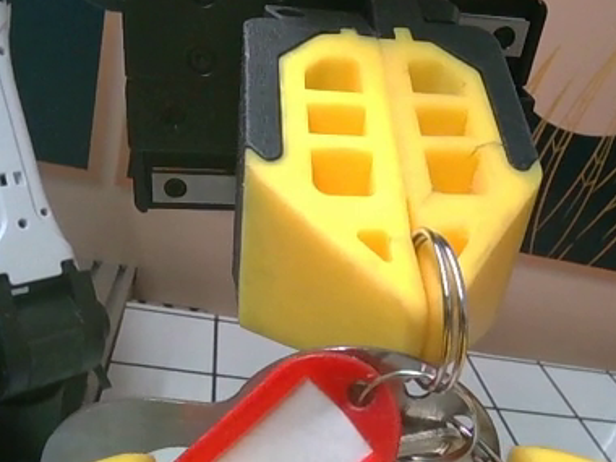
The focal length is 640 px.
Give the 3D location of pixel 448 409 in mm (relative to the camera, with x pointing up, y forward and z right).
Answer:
(-27, 95, 21)

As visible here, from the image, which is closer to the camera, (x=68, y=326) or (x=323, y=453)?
(x=323, y=453)

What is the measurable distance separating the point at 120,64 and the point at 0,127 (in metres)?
0.285

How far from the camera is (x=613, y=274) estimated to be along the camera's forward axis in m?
0.837

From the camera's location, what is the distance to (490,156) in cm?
10.9

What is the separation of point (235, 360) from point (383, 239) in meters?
0.569

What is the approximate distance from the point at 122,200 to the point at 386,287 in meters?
0.681

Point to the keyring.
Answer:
(446, 300)

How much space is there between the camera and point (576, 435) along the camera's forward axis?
0.660 m

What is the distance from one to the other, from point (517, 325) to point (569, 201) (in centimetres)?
17.9

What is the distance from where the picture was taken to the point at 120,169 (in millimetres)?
717

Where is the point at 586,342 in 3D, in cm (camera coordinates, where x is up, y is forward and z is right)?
(-15.5, 87.2, 38.4)

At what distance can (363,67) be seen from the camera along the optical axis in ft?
0.389

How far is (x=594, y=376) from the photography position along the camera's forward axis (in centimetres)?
78.3

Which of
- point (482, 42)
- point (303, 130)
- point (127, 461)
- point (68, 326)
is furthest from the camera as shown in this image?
point (68, 326)

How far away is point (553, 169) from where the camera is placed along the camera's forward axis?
769 millimetres

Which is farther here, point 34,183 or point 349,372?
point 34,183

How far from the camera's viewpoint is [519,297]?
83.4 centimetres
